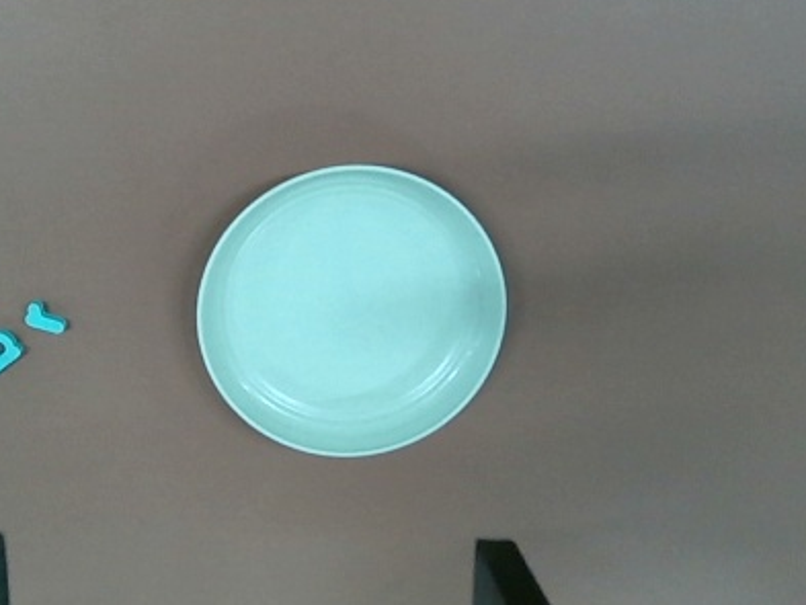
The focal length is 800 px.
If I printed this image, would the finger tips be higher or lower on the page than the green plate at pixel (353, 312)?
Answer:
The finger tips are lower in the image.
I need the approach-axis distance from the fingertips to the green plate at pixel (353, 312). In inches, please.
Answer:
It's 14.4 in.
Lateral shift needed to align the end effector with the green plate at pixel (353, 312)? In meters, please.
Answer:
0.050 m right, roughly.
